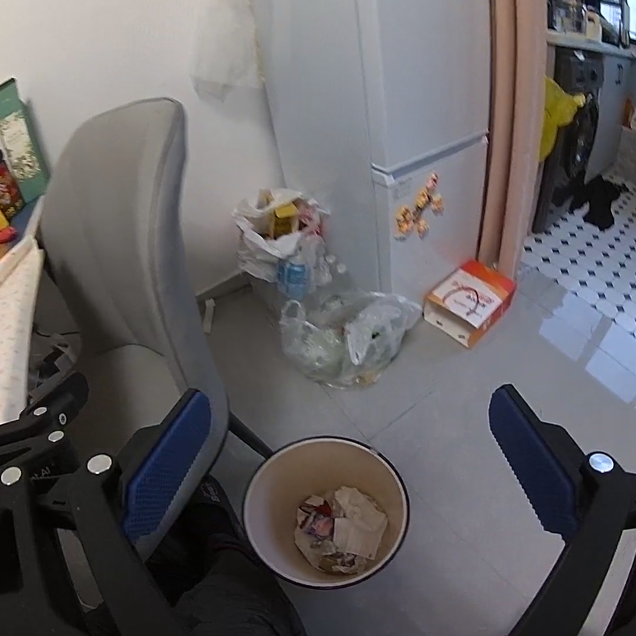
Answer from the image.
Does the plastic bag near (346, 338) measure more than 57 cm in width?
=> no
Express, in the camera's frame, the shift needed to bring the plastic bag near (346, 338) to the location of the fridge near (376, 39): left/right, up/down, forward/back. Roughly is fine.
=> 6 cm right / 63 cm up / 36 cm back
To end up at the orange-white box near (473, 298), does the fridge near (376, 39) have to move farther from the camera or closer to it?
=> farther
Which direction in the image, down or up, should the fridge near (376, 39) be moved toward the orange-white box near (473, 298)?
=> down
